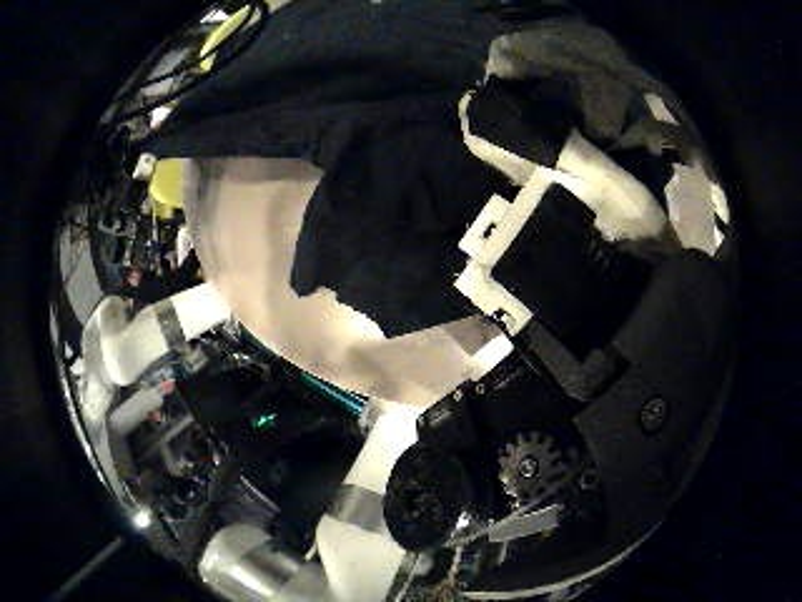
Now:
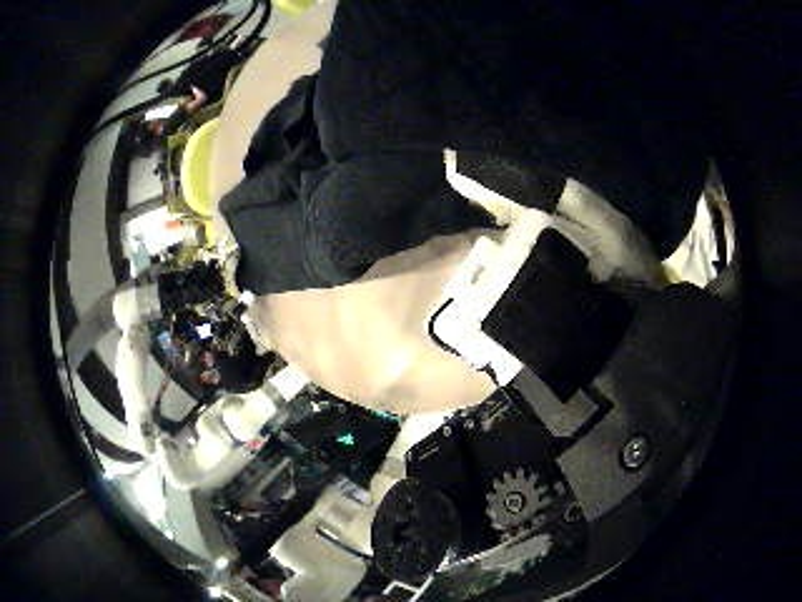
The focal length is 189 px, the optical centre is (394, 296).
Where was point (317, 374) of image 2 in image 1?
[237, 298]
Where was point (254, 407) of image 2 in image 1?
[138, 334]
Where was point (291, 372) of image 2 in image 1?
[205, 295]
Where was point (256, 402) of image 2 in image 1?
[143, 327]
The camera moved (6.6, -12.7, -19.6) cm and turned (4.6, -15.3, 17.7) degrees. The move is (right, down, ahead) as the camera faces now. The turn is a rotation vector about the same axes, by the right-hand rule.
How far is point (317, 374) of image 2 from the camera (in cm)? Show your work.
Same point in image 1: (237, 298)
Lens distortion: too large to triangulate
Depth ≈ 43.7 cm
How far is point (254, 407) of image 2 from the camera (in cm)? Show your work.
Same point in image 1: (138, 334)
Lens distortion: too large to triangulate
Depth ≈ 42.9 cm
